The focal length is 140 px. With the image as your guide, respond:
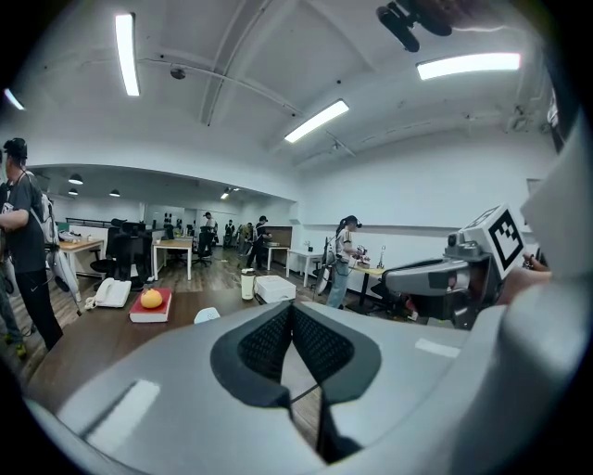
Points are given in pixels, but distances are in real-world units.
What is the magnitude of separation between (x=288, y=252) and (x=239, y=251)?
299.3cm

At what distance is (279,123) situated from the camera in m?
2.509

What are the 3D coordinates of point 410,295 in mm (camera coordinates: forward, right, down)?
(129, 139, 72)

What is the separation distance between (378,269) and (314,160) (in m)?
2.956

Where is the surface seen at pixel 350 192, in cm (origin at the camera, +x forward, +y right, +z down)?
(283.6, 124.6, -92.7)

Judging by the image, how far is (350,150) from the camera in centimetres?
260.9

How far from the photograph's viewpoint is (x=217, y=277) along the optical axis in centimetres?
292.0

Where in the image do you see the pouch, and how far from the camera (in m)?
[206,315], 0.457 m

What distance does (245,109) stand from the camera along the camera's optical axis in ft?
6.853

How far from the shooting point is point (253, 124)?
2.551 metres

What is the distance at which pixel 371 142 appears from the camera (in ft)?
7.469

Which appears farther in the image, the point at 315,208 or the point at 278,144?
the point at 315,208

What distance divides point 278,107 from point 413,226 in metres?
3.211

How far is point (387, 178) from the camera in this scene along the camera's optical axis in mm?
2228

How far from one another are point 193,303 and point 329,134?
117.38 inches

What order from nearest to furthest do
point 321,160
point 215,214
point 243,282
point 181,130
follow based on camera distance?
point 243,282 → point 181,130 → point 321,160 → point 215,214

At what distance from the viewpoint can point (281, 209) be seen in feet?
15.473

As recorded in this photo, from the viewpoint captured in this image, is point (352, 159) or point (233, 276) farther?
point (233, 276)
